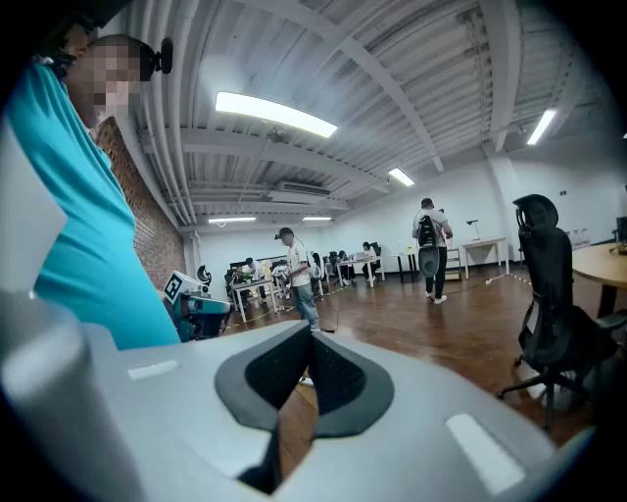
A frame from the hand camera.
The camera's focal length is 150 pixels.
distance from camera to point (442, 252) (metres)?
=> 1.61
